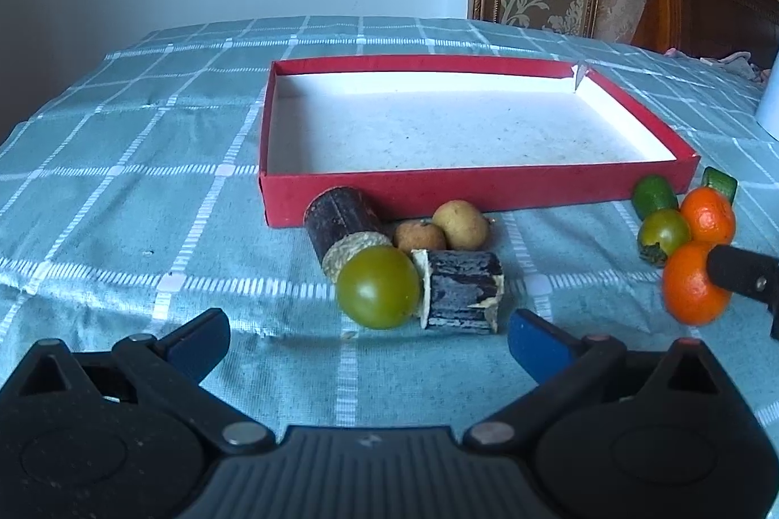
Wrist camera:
If the robot picked up the green round fruit near (663, 232), it would carry it to the bigger sugarcane chunk near (461, 284) by moving it to the left in the frame.
The photo shows the round green tomato near (376, 289), relative to the green round fruit near (663, 232), on the left.
